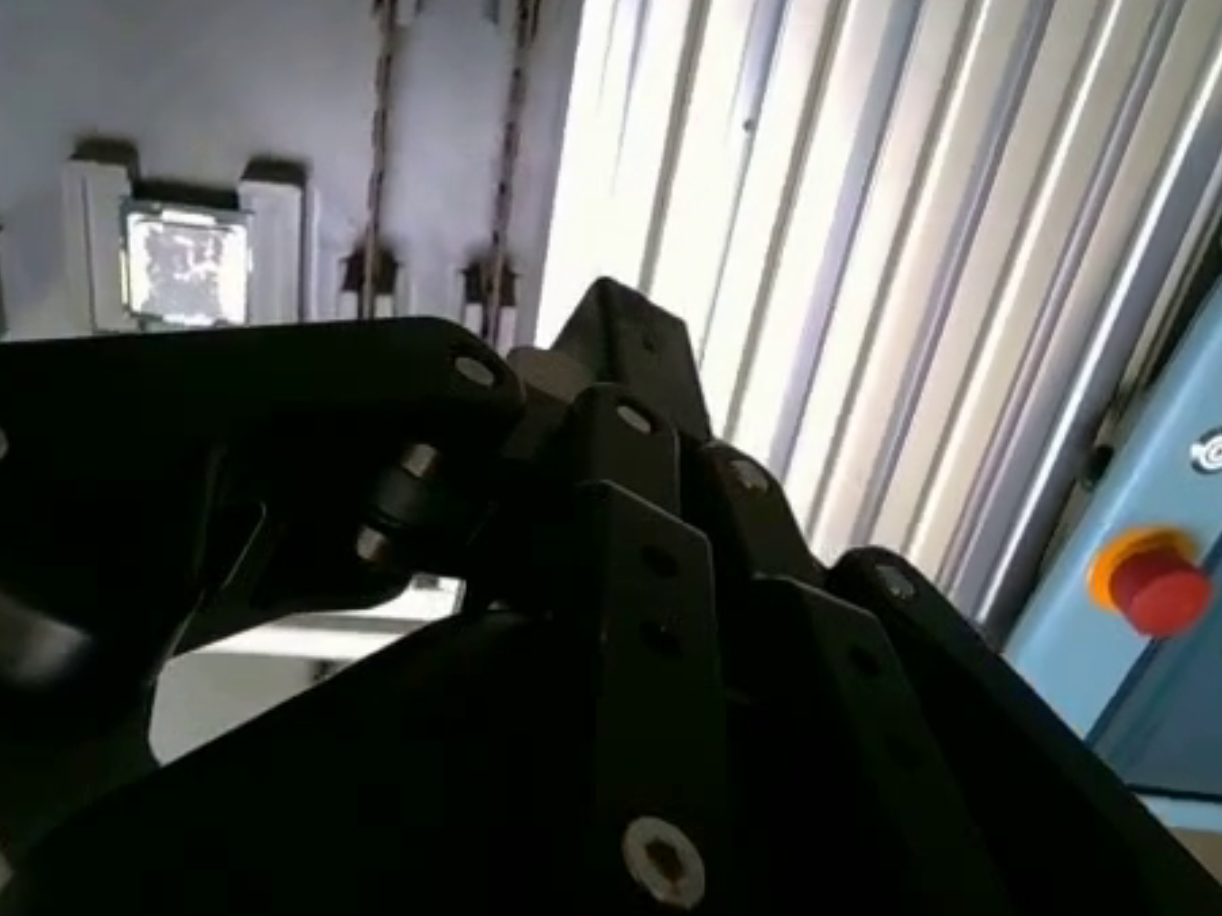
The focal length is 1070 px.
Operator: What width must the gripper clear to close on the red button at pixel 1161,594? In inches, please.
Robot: 1.1 in
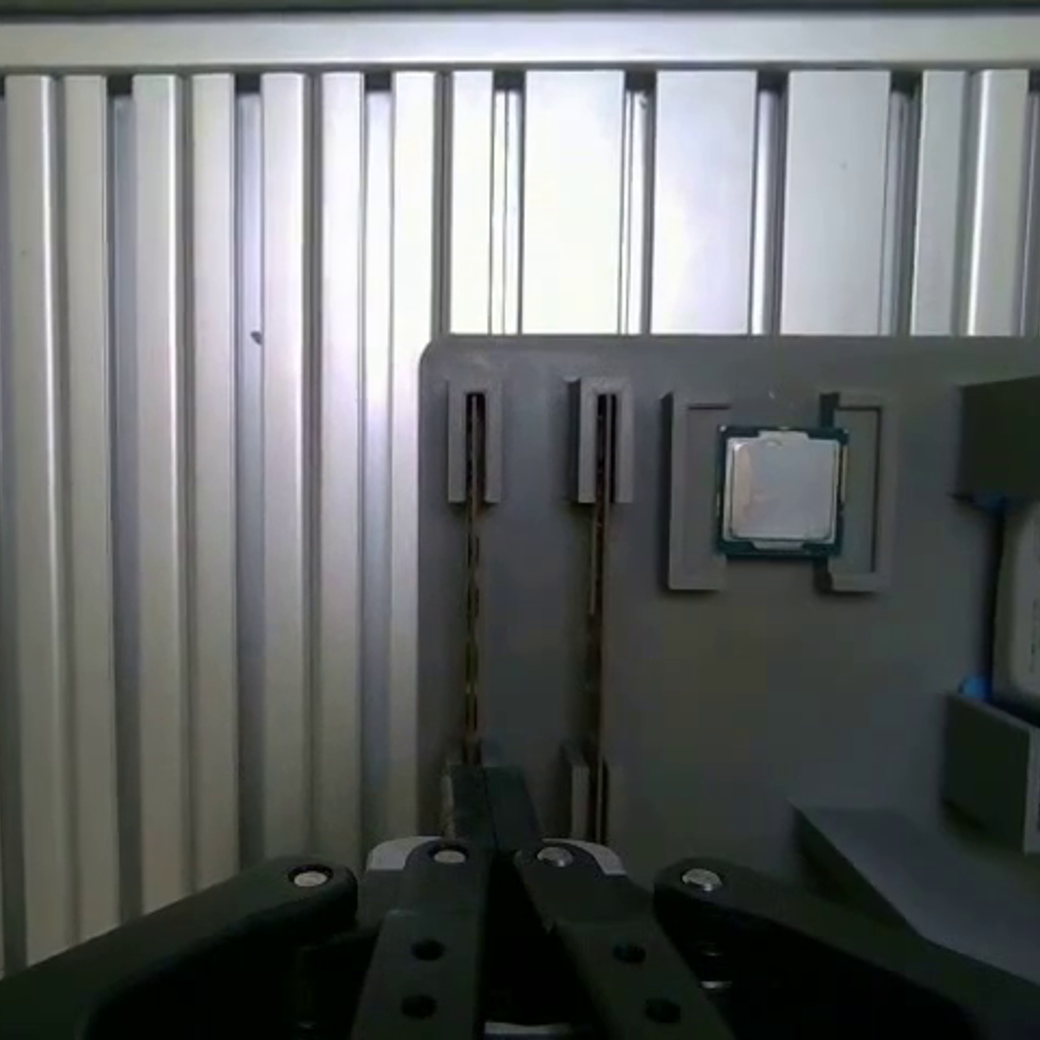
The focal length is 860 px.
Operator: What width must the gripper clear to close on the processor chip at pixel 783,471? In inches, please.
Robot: 1.4 in
